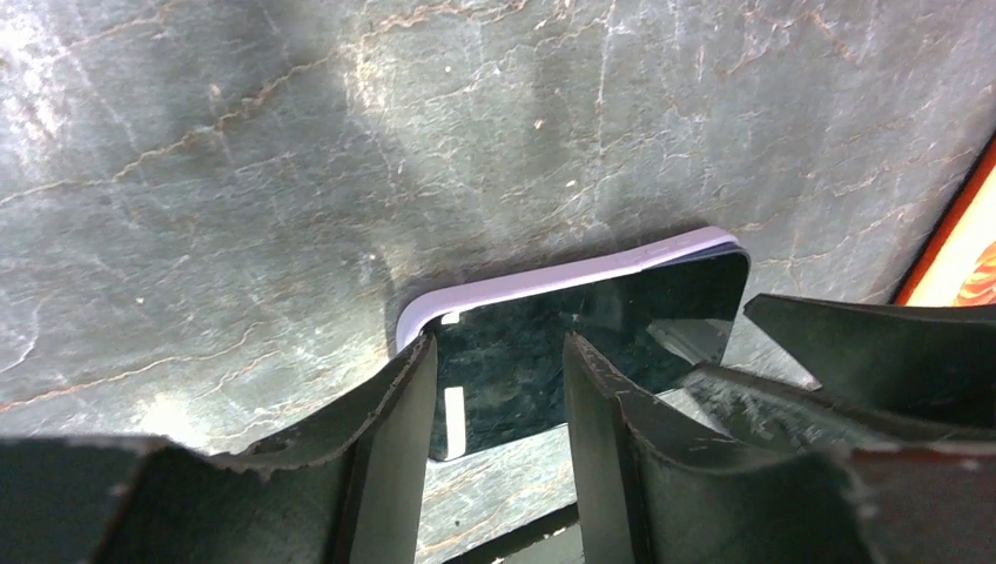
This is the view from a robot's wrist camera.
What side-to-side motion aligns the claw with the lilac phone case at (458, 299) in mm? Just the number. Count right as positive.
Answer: -13
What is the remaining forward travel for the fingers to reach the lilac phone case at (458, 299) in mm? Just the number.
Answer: 20
